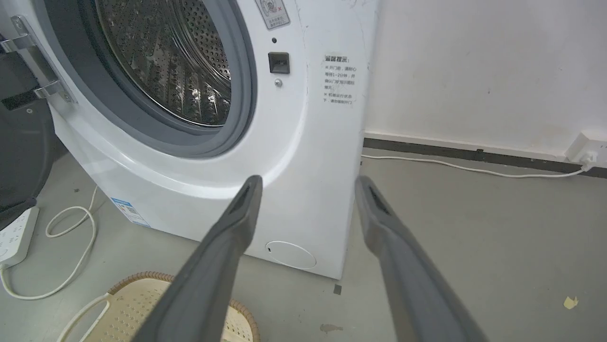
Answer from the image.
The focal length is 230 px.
The basket @ (142, 304) is at a depth of 443 millimeters.
Pixel (68, 308) is at a depth of 524 millimeters.
Pixel (135, 285) is at a depth of 418 millimeters.
Pixel (49, 201) is at a depth of 801 millimeters.
